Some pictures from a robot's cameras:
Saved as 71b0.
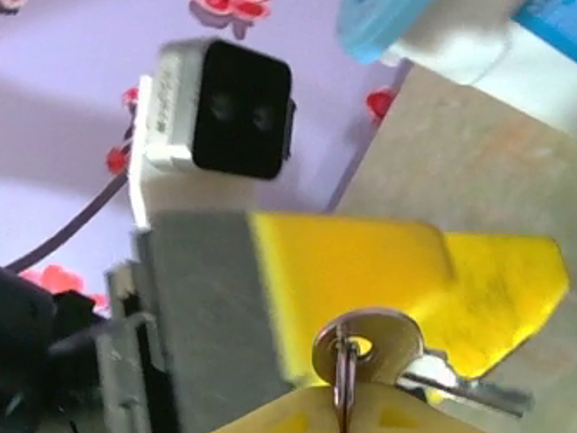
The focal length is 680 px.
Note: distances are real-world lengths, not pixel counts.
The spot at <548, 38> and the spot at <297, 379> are 11.5 inches apart.
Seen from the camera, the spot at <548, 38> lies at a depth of 13.8 inches.
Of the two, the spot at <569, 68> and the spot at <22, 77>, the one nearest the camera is the spot at <569, 68>.
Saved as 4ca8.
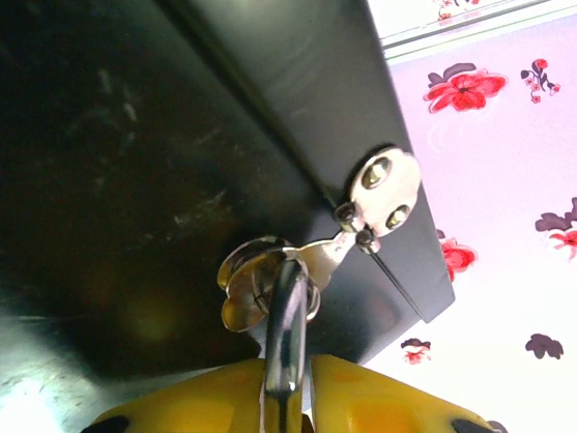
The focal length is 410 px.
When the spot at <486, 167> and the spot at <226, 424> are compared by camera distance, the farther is the spot at <486, 167>.
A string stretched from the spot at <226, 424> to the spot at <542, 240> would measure 24.7 inches.
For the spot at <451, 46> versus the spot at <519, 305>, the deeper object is the spot at <451, 46>.
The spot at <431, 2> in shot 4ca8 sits 24.7 inches from the camera.
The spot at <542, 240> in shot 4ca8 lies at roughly 22.5 inches from the camera.
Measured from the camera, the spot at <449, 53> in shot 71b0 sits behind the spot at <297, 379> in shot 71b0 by 9.1 inches.
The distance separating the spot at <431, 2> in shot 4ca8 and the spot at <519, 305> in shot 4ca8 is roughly 18.4 inches.
